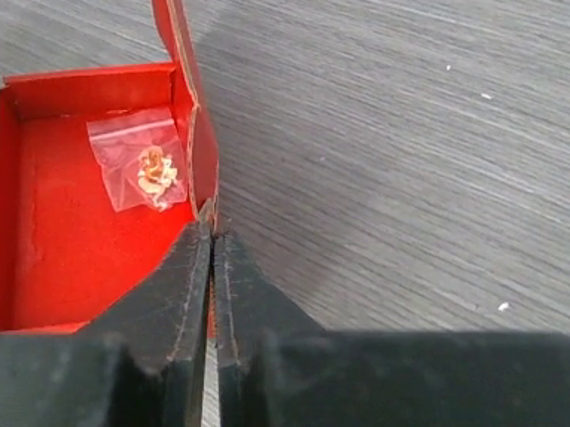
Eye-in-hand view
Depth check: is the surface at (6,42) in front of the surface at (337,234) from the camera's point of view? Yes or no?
no

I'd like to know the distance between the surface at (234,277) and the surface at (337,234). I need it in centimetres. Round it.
14

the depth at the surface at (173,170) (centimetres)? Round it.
26

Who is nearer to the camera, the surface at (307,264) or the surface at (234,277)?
surface at (234,277)

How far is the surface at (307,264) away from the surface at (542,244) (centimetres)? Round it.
9

